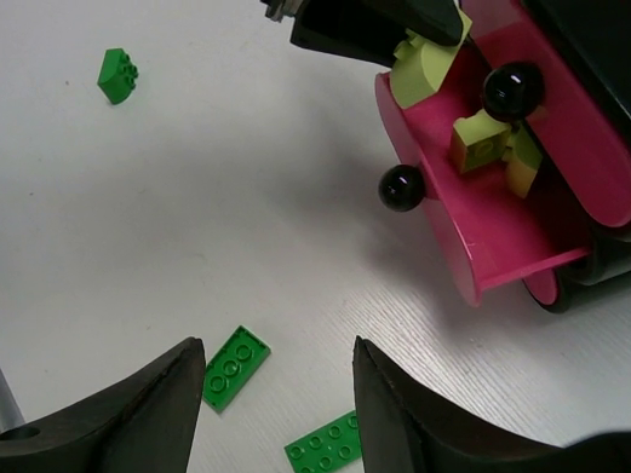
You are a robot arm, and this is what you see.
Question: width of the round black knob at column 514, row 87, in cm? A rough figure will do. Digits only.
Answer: 3

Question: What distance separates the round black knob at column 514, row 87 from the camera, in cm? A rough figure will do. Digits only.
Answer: 24

